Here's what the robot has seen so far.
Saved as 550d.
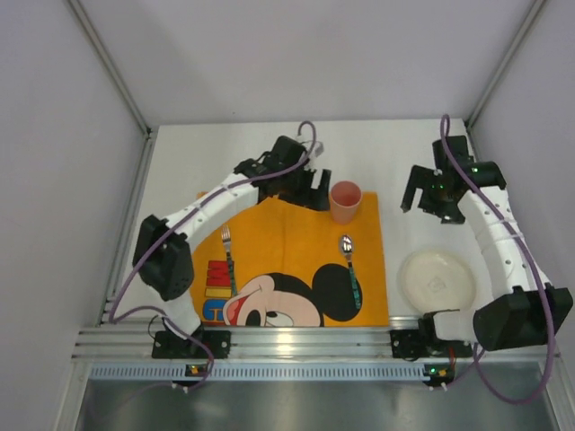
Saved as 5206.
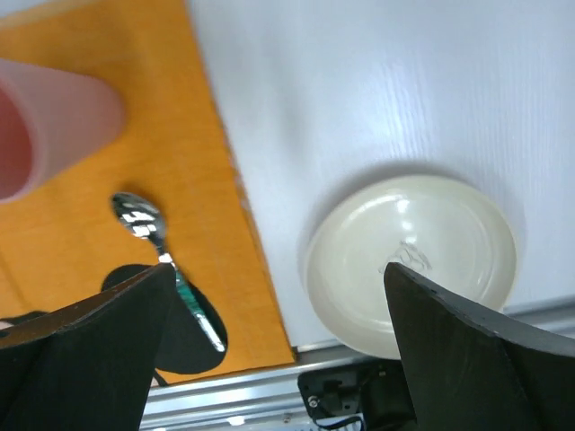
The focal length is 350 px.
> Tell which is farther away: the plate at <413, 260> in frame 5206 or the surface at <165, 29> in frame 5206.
Of the pair the plate at <413, 260> in frame 5206 and the surface at <165, 29> in frame 5206, the one farther out is the plate at <413, 260> in frame 5206.
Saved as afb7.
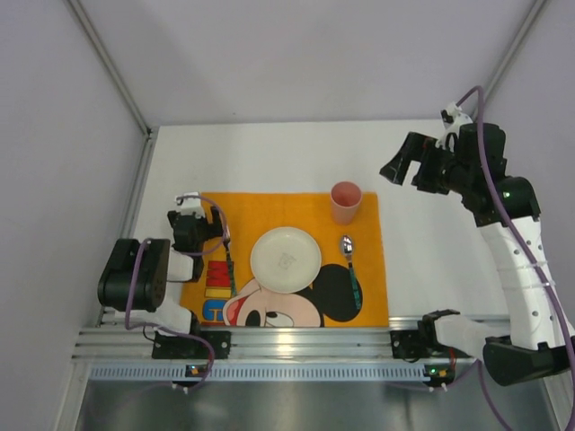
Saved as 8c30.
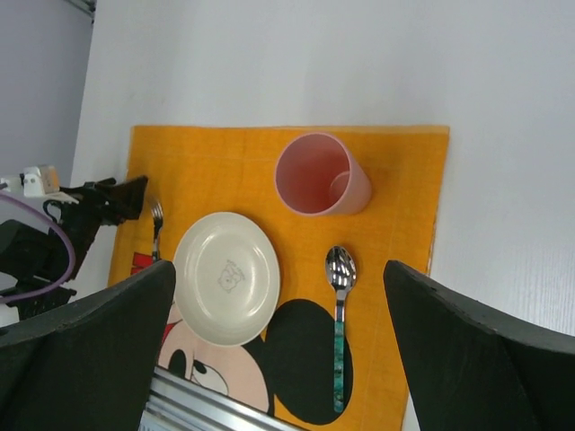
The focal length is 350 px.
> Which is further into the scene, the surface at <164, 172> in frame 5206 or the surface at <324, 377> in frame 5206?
Out of the surface at <164, 172> in frame 5206 and the surface at <324, 377> in frame 5206, the one further from the camera is the surface at <324, 377> in frame 5206.
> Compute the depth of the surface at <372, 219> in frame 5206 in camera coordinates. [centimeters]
In camera coordinates, the surface at <372, 219> in frame 5206 has a depth of 33.8 cm.
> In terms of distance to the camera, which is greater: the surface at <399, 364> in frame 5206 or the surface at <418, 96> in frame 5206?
Checking the surface at <399, 364> in frame 5206 against the surface at <418, 96> in frame 5206, the farther from the camera turns out to be the surface at <399, 364> in frame 5206.
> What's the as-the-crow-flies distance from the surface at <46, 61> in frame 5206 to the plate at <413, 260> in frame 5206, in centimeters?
The vector from the surface at <46, 61> in frame 5206 to the plate at <413, 260> in frame 5206 has a length of 38.3 cm.
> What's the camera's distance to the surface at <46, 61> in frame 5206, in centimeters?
The distance from the camera to the surface at <46, 61> in frame 5206 is 30.2 cm.
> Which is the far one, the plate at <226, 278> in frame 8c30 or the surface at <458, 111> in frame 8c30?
Of the plate at <226, 278> in frame 8c30 and the surface at <458, 111> in frame 8c30, the one sitting further away is the plate at <226, 278> in frame 8c30.
